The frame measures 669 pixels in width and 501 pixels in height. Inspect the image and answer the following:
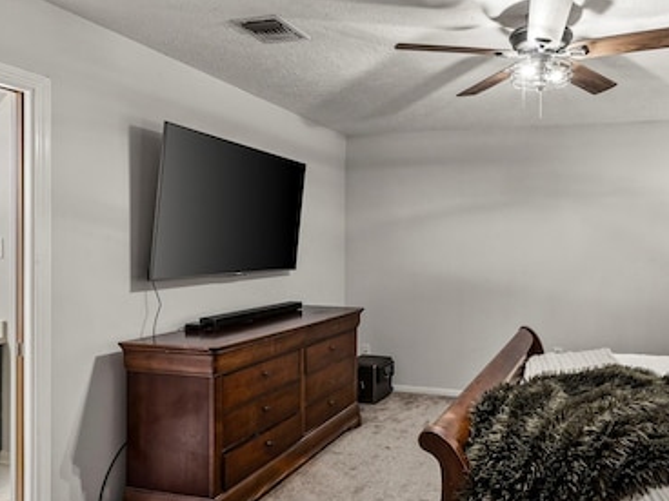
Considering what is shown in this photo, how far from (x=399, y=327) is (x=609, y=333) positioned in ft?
6.27

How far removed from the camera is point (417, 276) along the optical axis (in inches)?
208

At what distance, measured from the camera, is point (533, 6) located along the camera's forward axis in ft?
6.95

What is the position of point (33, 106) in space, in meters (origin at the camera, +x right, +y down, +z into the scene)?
(-1.28, -0.63, 2.74)

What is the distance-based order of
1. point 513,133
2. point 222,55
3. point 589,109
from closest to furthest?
point 222,55, point 589,109, point 513,133

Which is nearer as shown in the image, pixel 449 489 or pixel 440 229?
pixel 449 489

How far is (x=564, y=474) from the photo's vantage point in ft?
5.06

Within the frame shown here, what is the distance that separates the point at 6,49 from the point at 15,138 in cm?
37

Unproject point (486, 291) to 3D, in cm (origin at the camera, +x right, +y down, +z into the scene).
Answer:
(139, 37, 501)

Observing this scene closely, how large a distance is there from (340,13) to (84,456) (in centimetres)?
243

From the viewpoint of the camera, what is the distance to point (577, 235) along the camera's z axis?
184 inches

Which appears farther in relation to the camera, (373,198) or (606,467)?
(373,198)

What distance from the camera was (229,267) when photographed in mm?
3760

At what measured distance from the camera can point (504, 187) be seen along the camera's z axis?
4953 millimetres

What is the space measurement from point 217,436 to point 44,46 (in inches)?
76.4

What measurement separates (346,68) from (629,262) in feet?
9.44

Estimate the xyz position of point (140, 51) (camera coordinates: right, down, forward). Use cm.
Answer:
(-100, -106, 327)

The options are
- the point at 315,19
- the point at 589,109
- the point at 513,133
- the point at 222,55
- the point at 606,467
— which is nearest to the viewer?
the point at 606,467

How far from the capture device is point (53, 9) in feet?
9.27

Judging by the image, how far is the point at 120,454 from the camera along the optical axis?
3145mm

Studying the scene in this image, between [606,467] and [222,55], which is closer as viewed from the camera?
[606,467]

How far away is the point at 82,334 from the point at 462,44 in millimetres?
2380

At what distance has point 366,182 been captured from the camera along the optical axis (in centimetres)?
553
